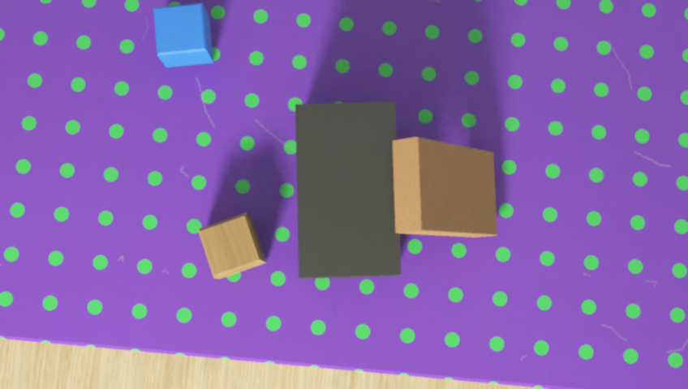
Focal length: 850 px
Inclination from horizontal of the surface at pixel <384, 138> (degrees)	0°
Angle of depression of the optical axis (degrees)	84°
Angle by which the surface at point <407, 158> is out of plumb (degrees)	49°
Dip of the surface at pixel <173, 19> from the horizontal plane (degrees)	0°
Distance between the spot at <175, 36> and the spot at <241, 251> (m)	0.123 metres
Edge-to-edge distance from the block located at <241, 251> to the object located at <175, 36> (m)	0.091 metres
